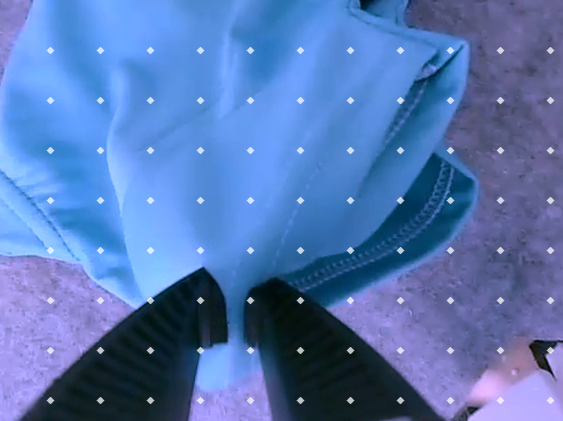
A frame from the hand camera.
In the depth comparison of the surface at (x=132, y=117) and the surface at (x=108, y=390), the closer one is the surface at (x=108, y=390).
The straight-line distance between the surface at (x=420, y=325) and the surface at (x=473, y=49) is 12.3 cm.
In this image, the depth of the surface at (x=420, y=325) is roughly 24.4 cm.
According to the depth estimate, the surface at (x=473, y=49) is 20.8 cm from the camera.
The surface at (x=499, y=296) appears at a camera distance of 23.5 cm.
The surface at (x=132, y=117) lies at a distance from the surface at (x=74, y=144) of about 3.1 cm.
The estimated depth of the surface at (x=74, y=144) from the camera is 20.2 cm.
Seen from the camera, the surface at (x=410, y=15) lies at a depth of 20.6 cm.
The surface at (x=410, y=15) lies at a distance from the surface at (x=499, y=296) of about 12.7 cm.
